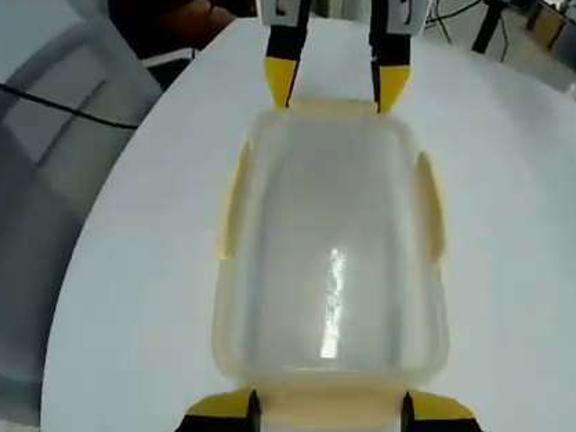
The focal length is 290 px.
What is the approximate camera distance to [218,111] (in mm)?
321

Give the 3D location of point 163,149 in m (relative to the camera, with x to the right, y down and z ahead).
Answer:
(-0.136, -0.075, 0.295)

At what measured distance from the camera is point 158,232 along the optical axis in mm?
241

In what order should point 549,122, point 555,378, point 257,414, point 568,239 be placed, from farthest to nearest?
point 549,122 > point 568,239 > point 555,378 > point 257,414

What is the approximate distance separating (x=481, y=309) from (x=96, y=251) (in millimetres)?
345

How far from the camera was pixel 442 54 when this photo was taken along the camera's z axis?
408mm

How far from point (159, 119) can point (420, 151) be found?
301 millimetres

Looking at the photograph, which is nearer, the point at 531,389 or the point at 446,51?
the point at 531,389

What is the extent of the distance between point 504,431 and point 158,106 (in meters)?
0.50

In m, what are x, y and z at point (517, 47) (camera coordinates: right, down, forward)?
(2.633, -2.273, 2.329)

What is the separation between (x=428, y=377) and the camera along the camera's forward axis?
0.16 meters

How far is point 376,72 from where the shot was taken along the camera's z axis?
17.3 cm

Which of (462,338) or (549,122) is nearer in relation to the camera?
(462,338)

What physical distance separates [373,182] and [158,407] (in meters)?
0.23

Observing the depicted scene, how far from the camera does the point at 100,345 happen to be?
19.0 centimetres

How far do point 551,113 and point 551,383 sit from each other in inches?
18.35

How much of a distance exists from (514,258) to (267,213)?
0.22 metres

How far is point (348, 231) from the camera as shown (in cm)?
19.3

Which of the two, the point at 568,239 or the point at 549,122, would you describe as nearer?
the point at 568,239

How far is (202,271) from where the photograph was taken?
219 millimetres

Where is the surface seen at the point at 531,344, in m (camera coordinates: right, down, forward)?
(0.204, 0.101, 0.165)

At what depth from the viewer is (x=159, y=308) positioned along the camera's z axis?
0.20m

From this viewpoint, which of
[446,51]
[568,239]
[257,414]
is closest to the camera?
[257,414]
